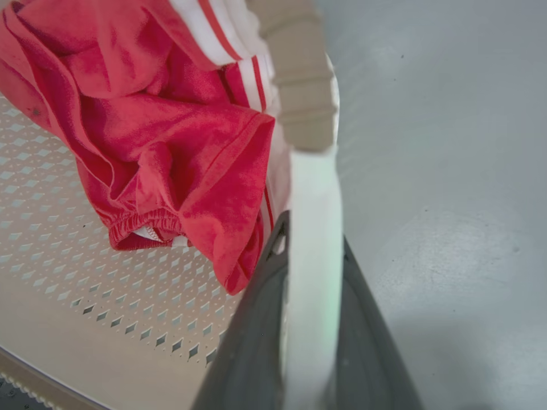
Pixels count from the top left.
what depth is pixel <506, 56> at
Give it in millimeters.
Approximately 144mm

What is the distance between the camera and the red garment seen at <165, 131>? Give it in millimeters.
Approximately 174mm

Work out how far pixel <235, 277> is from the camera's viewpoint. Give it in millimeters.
Approximately 184mm

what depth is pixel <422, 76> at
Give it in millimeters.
Approximately 164mm

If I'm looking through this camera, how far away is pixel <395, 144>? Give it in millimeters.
Approximately 184mm

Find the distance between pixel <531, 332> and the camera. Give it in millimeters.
Approximately 189mm

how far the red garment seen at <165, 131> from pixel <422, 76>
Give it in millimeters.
Approximately 161mm

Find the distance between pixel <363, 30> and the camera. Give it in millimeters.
Approximately 167mm

